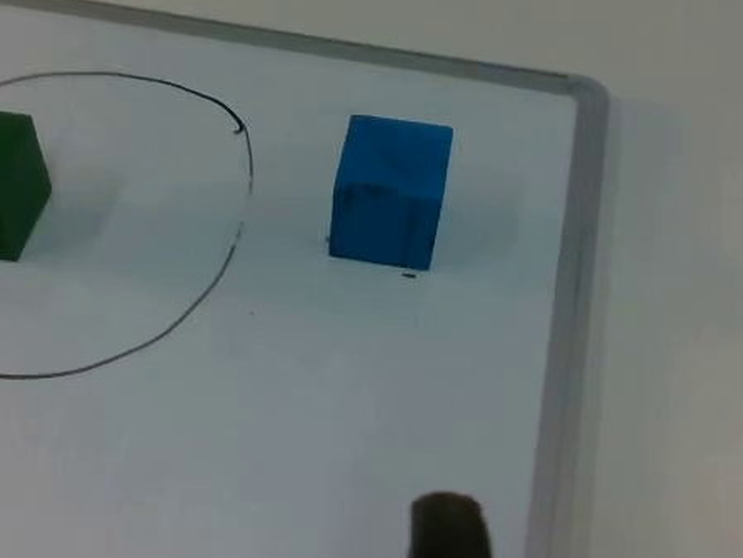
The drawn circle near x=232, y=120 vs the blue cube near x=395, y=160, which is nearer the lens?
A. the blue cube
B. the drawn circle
A
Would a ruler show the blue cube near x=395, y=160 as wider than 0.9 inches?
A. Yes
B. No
A
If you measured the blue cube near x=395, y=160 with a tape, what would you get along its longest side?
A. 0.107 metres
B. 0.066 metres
B
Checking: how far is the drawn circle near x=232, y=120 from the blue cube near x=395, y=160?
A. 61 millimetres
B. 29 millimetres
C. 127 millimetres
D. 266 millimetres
C
